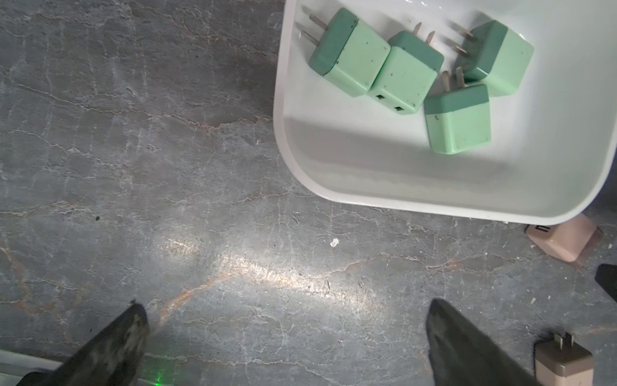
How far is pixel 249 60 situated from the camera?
20.6 centimetres

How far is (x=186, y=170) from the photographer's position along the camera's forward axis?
20.9 centimetres

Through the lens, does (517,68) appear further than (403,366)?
No

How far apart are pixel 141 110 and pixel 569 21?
1.121 ft

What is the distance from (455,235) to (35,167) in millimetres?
352

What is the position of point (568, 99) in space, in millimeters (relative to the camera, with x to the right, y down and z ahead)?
(209, -72, 240)

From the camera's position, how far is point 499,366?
76mm

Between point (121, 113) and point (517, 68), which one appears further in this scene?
point (517, 68)

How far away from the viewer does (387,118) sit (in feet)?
0.78

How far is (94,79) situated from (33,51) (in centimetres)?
4.3

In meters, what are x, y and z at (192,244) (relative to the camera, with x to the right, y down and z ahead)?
(-0.095, 0.039, 0.219)

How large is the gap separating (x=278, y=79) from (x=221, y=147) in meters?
0.08

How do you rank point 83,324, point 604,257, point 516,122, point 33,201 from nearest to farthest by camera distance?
point 33,201 < point 83,324 < point 516,122 < point 604,257

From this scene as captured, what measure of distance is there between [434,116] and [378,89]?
2.21 inches

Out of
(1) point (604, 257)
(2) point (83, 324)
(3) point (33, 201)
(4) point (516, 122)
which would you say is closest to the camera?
(3) point (33, 201)

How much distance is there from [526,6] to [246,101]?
9.07 inches

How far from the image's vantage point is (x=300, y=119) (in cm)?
22.2

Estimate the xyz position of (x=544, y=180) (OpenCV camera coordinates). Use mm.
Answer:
(193, -11, 246)

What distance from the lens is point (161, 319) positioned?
22.4 cm

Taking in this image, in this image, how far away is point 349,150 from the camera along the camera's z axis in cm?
23.4

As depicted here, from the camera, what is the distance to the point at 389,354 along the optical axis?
0.28m

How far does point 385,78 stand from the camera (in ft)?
0.67

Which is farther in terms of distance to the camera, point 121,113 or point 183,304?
point 183,304
